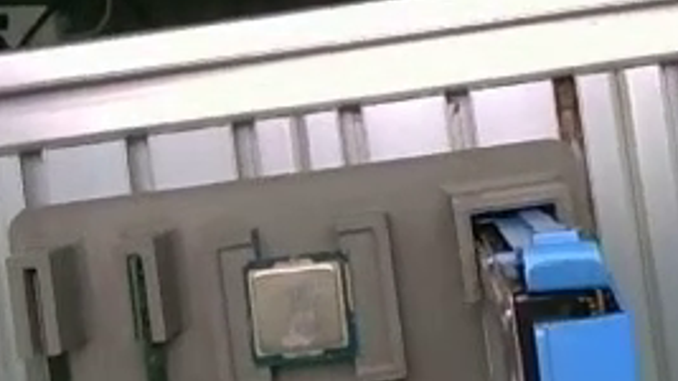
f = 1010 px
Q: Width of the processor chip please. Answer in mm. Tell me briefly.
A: The processor chip: about 34mm.
